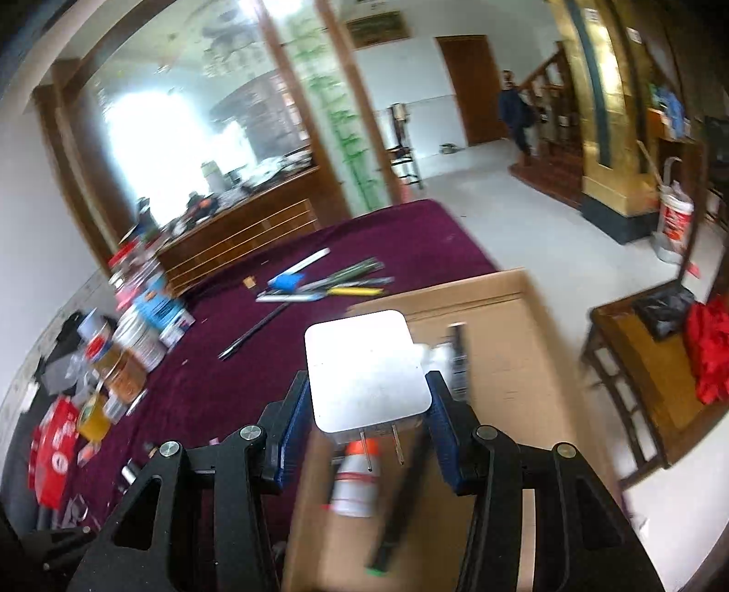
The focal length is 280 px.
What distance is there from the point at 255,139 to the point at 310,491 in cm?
137.0

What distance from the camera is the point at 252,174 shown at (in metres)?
1.144

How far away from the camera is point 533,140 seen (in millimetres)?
2443

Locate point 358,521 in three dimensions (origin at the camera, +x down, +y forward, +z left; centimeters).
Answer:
(17.0, 16.4, 0.5)

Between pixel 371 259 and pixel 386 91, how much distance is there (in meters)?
4.321

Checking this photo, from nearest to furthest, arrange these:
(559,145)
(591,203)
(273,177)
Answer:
(273,177), (591,203), (559,145)

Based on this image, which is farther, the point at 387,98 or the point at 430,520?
the point at 387,98

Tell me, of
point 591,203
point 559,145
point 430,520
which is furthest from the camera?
point 559,145

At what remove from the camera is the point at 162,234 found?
121.9cm

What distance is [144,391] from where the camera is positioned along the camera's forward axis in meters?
0.387

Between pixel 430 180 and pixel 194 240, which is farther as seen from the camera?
pixel 430 180

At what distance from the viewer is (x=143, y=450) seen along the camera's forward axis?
279mm

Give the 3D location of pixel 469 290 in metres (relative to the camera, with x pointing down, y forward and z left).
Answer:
(-0.007, 0.283, -0.110)

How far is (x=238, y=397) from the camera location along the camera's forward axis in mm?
320

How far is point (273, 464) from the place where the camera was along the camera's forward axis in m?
0.066

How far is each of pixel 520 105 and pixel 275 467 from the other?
123.25 inches

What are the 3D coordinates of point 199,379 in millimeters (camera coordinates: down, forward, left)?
(127, 373, 258)

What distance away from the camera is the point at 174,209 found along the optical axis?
3.973 feet

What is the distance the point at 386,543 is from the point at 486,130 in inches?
201.25

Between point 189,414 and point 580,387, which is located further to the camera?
point 189,414

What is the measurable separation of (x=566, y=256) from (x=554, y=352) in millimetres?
1592

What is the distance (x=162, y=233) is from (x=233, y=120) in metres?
0.701

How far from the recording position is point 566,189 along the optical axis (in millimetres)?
1824
